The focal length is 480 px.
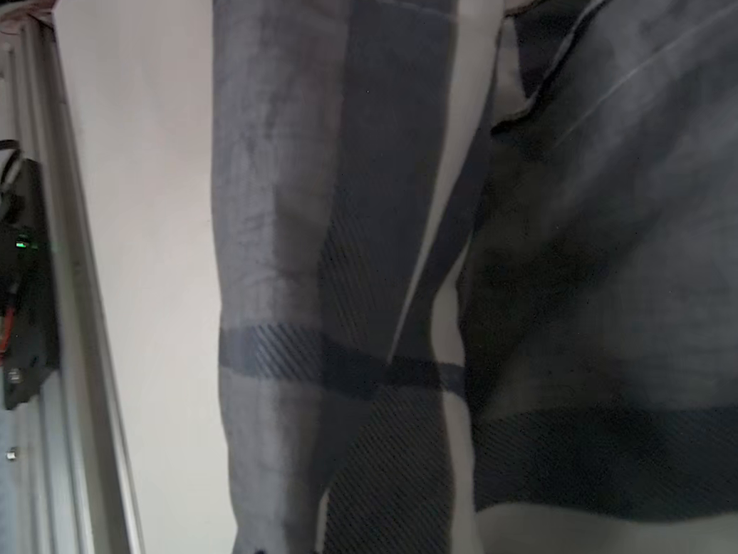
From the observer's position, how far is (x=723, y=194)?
121mm

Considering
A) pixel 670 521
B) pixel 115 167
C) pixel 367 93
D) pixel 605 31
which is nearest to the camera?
pixel 367 93

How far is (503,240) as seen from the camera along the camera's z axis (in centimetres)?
14.6

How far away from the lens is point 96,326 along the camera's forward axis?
0.893 ft

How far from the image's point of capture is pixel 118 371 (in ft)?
0.801

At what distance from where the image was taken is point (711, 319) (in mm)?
117

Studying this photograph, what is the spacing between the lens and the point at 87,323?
0.278 meters

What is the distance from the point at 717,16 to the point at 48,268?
34.6cm

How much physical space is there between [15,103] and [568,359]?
0.537 meters

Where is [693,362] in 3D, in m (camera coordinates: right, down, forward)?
(0.067, 0.018, 0.117)

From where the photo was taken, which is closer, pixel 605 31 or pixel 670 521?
pixel 670 521

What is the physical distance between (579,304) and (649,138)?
0.039 metres

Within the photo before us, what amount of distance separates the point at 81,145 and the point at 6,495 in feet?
0.795

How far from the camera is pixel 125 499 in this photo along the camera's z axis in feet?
0.735

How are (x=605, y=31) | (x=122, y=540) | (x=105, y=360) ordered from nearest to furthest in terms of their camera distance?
(x=605, y=31), (x=122, y=540), (x=105, y=360)

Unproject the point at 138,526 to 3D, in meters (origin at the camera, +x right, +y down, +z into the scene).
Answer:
(-0.113, 0.115, 0.213)

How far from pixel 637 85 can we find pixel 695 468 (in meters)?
0.083

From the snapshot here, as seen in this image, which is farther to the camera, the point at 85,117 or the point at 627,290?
the point at 85,117

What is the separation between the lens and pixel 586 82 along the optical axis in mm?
144

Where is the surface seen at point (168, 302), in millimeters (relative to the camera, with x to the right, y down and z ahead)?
(-105, 13, 234)

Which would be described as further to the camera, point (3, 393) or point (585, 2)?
point (3, 393)

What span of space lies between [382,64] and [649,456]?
0.098 meters

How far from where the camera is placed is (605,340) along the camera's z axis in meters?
0.126
